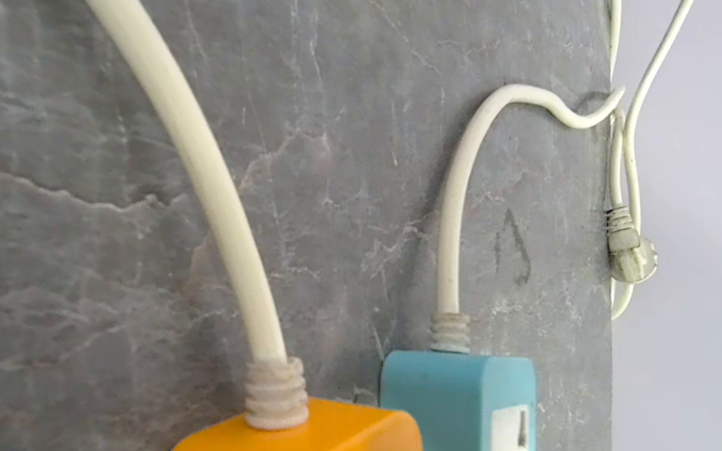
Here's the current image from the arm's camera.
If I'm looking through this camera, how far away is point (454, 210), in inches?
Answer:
8.0 inches
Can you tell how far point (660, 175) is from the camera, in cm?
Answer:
52.6 centimetres
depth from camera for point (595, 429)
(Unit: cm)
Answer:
40.6 centimetres
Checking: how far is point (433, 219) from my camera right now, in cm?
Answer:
20.8 centimetres
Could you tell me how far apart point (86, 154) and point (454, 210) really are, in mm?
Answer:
136 millimetres
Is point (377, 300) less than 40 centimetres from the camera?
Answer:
yes
